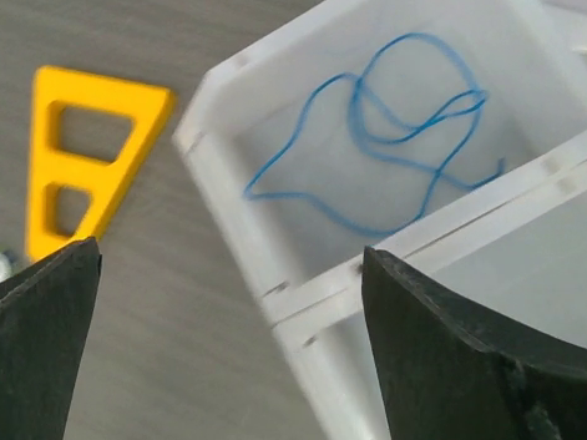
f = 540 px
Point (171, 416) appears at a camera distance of 0.32 meters.
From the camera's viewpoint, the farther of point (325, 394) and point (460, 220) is point (325, 394).
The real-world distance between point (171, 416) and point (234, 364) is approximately 0.05 meters.
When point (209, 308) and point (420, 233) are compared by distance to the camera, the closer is point (420, 233).
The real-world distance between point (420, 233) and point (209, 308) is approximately 0.15 meters.
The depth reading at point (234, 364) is 0.32 meters.
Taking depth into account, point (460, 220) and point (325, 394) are 0.11 meters apart.
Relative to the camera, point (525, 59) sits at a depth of 0.26 meters.
